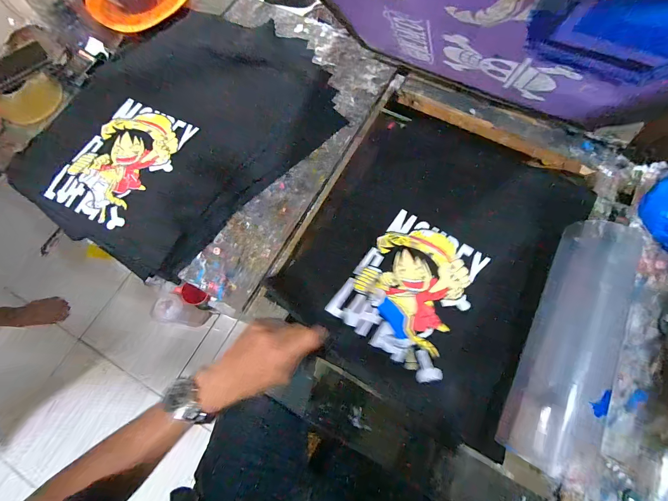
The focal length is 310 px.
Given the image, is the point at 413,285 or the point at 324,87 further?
the point at 324,87

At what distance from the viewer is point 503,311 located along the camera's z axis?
1.535ft

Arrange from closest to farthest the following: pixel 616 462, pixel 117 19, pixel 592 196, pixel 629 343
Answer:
pixel 616 462 < pixel 629 343 < pixel 592 196 < pixel 117 19

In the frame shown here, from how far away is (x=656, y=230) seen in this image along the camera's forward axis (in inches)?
19.56

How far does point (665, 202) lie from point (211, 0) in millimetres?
1049

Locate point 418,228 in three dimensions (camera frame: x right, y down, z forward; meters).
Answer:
(0.148, -0.039, 0.537)

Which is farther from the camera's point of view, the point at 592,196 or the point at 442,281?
the point at 592,196

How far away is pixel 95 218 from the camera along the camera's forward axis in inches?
20.29

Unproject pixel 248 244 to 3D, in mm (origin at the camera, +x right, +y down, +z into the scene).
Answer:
(-149, -11, 530)

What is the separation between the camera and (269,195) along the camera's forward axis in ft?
1.787

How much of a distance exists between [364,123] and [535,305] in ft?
1.449

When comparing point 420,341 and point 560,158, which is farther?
point 560,158

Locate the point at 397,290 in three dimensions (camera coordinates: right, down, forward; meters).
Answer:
(0.098, 0.062, 0.473)

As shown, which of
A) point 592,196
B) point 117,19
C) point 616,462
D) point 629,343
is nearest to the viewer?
point 616,462

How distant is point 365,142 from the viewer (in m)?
0.603

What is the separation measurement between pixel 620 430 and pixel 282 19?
38.40 inches

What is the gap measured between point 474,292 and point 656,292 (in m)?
0.281

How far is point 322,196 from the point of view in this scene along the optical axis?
0.568 metres

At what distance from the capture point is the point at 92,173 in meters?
0.550

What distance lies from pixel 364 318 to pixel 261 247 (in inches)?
8.58

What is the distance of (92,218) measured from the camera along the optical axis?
514mm

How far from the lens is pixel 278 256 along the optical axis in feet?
1.721

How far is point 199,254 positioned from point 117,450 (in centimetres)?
28.8
